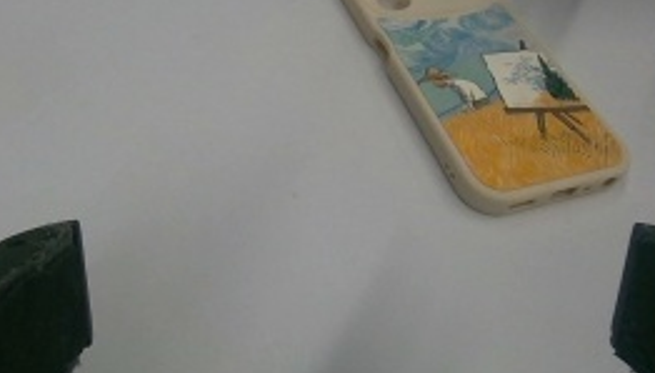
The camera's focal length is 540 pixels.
Query: Ranking the spot at pixel (501,236) and the spot at pixel (208,6) by distance from the camera, which comes out farther?
Result: spot at pixel (208,6)
Query: Ranking the spot at pixel (606,319) and the spot at pixel (368,11) by distance from the camera, which comes out farther?
Result: spot at pixel (368,11)
Query: Ranking the spot at pixel (268,83) and the spot at pixel (316,346) by distance from the camera, which comes out farther?
Result: spot at pixel (268,83)
Query: Kindly provide the distance between the spot at pixel (501,236) and the spot at pixel (208,6). Report lengths in mm. Leave out the unit.
Result: 187
